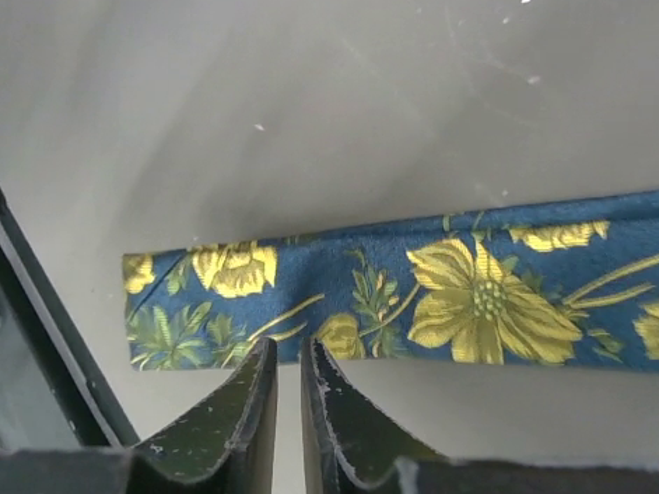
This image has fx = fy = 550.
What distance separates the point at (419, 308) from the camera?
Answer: Approximately 6 inches.
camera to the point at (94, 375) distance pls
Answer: Approximately 11 inches.
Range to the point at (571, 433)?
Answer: Approximately 6 inches.
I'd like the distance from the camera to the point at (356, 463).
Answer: Approximately 3 inches.
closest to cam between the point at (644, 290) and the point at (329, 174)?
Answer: The point at (644, 290).
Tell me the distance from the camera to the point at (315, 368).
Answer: Approximately 5 inches.
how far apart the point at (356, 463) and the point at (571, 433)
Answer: Approximately 4 inches.
